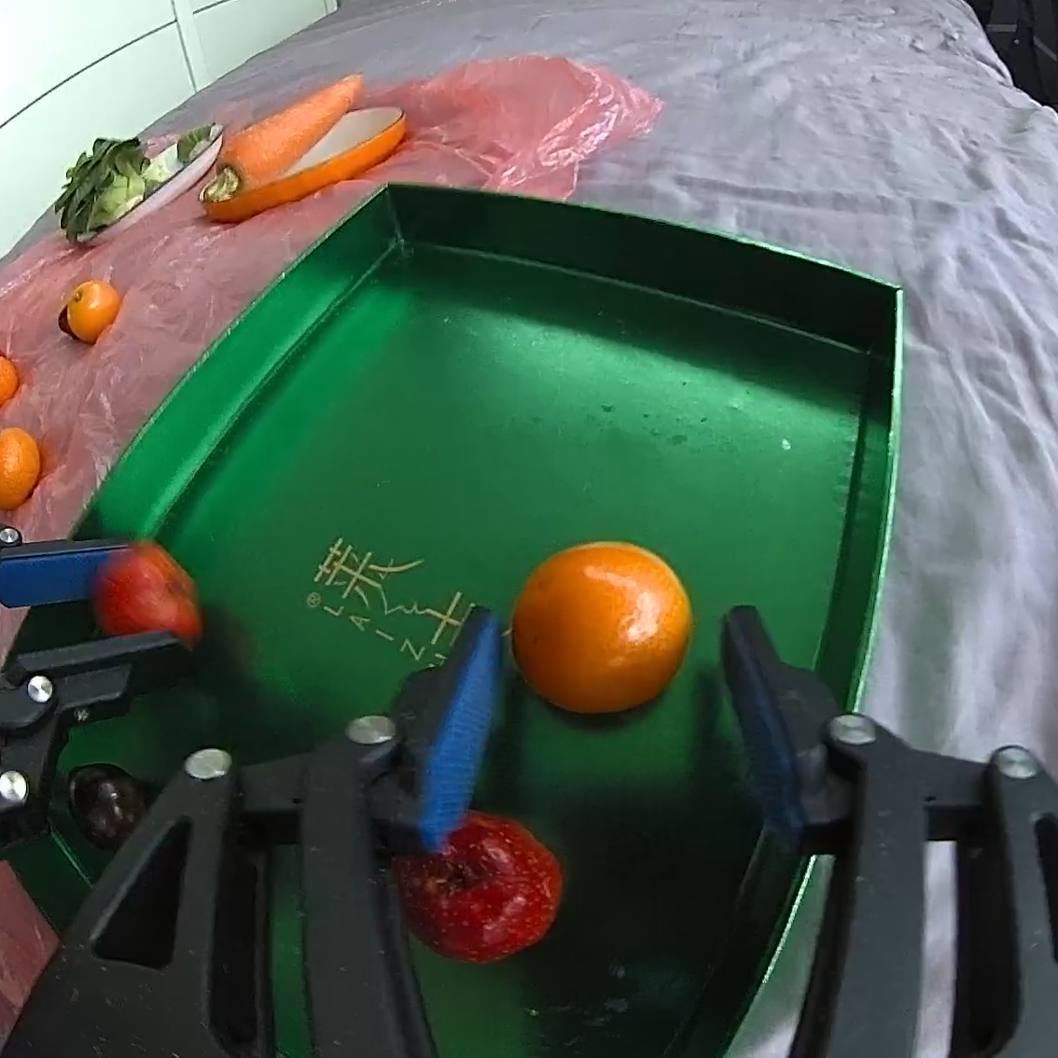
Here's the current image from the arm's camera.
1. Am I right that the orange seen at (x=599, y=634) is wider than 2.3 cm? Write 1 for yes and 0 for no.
1
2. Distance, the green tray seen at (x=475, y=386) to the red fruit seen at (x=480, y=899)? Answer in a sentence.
The distance is about 15.4 cm.
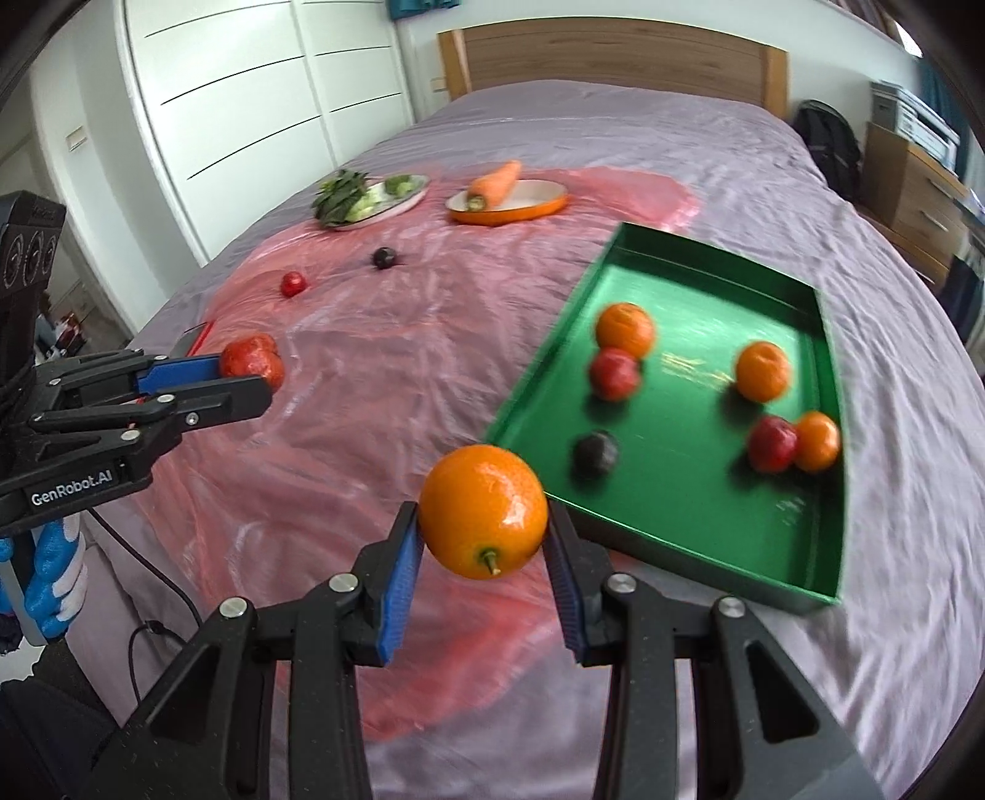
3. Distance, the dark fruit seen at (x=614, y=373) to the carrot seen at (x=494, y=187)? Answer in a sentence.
The distance is about 36.0 cm.
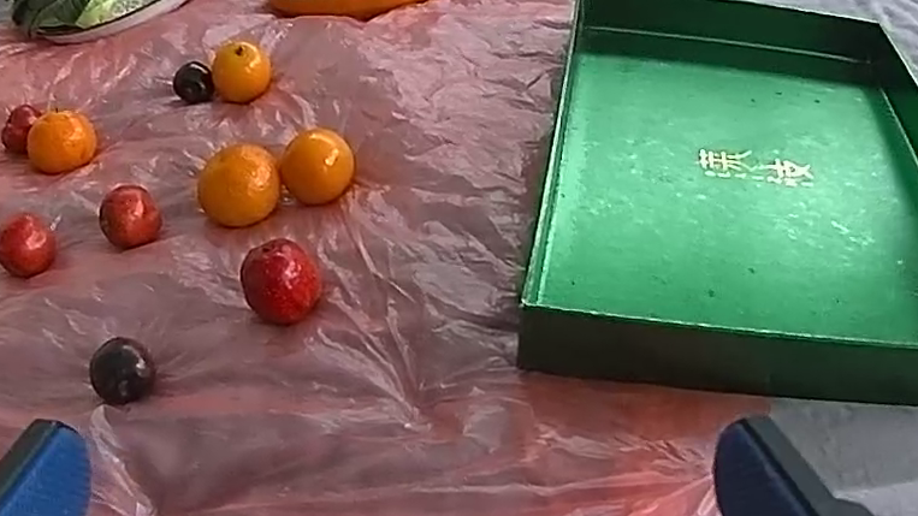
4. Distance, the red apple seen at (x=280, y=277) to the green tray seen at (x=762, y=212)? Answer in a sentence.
The distance is about 22.8 cm.
